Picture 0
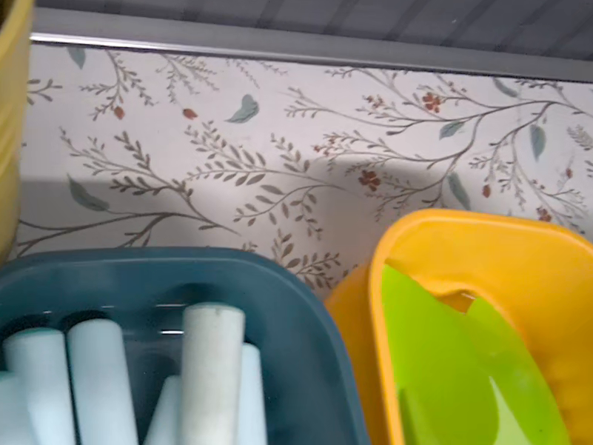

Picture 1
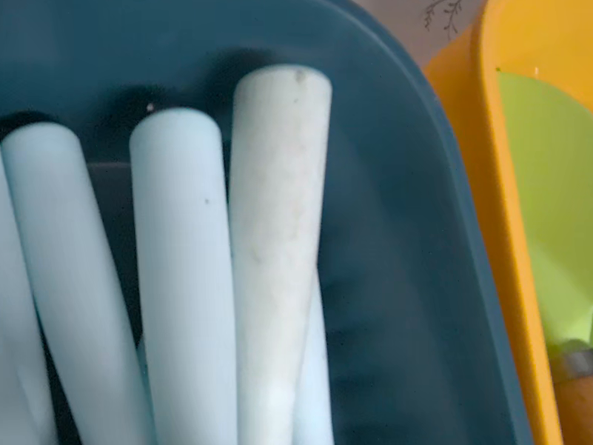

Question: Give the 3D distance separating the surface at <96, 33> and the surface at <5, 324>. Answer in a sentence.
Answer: It's about 68 millimeters.

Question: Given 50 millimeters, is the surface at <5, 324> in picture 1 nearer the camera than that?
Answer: no

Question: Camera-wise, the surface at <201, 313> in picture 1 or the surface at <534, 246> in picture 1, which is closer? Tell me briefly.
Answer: The surface at <201, 313> in picture 1, I think.

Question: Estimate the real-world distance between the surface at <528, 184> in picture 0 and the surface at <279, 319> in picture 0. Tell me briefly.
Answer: Approximately 276 millimeters.

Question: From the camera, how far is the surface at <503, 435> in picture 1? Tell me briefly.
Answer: Roughly 143 millimeters.

